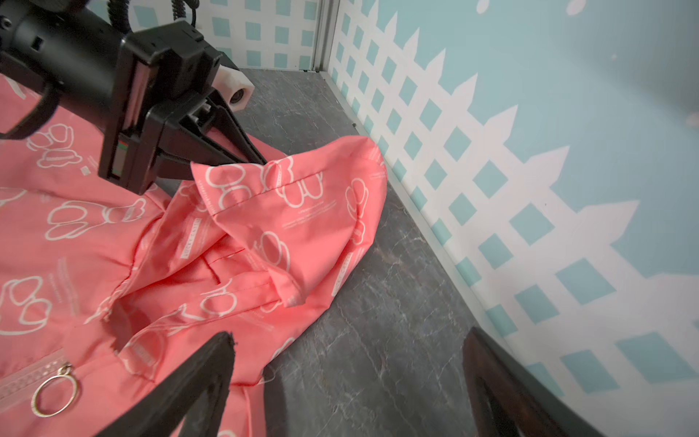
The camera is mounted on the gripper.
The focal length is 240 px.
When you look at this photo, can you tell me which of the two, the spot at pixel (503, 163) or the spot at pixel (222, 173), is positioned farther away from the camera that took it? the spot at pixel (503, 163)
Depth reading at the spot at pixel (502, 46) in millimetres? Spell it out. two hundred fifty-nine millimetres
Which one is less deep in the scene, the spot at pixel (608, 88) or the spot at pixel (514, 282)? the spot at pixel (608, 88)
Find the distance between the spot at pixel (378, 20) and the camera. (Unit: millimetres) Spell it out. four hundred twenty millimetres
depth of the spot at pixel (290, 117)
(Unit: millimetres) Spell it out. four hundred thirty-five millimetres
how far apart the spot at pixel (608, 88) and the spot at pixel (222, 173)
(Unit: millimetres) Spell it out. three hundred five millimetres
